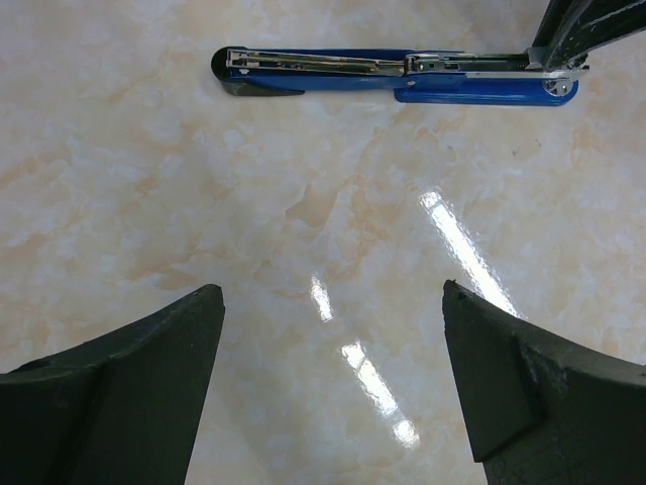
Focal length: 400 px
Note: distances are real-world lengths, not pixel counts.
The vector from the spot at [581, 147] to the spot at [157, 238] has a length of 0.34 metres.
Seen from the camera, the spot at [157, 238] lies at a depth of 0.29 metres.
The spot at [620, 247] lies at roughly 0.32 metres from the camera.
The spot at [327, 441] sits 0.28 metres from the camera.
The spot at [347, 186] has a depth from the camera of 0.30 metres.
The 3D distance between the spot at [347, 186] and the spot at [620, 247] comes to 0.23 metres.
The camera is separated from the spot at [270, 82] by 0.29 metres.
